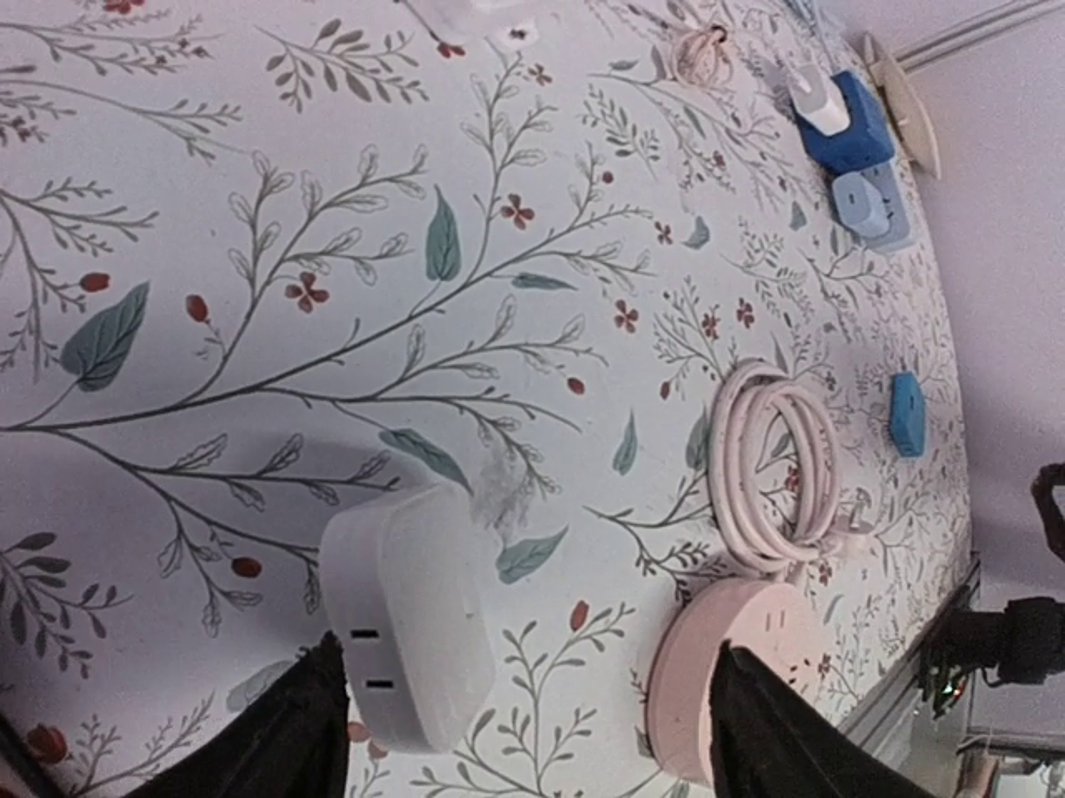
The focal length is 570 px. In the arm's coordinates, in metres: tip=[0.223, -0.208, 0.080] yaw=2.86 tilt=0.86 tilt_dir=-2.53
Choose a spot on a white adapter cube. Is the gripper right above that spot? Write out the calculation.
White adapter cube: at (408, 624)
Where the gripper would land: (435, 637)
Gap right in the image ≈ -0.009 m
Gap up in the image ≈ 0.005 m
Image right, in the arm's axes = (cos(yaw), sin(yaw)) = (cos(2.86), sin(2.86)) = (-0.961, 0.278)
Image up, in the arm's axes = (-sin(yaw), cos(yaw)) = (-0.278, -0.961)
Move = gap right * image right + gap up * image up = -0.009 * (-0.961, 0.278) + 0.005 * (-0.278, -0.961) = (0.007, -0.007) m
Goal = tip + move = (0.223, -0.208) + (0.007, -0.007) = (0.230, -0.215) m
Length of the move = sqrt(0.007^2 + (-0.007)^2) = 0.010 m
Lined up (within 0.02 m)? 0.010 < 0.02, so yes
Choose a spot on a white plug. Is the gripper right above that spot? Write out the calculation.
White plug: at (816, 97)
Where the gripper would land: (435, 637)
Gap right in the image ≈ 0.271 m
Gap up in the image ≈ 0.298 m
Image right, in the arm's axes = (cos(yaw), sin(yaw)) = (cos(2.86), sin(2.86)) = (-0.961, 0.278)
Image up, in the arm's axes = (-sin(yaw), cos(yaw)) = (-0.278, -0.961)
Move = gap right * image right + gap up * image up = 0.271 * (-0.961, 0.278) + 0.298 * (-0.278, -0.961) = (-0.343, -0.211) m
Goal = tip + move = (0.223, -0.208) + (-0.343, -0.211) = (-0.120, -0.419) m
Length of the move = sqrt((-0.343)^2 + (-0.211)^2) = 0.403 m
Lined up (within 0.02 m)? 0.403 >= 0.02, so no
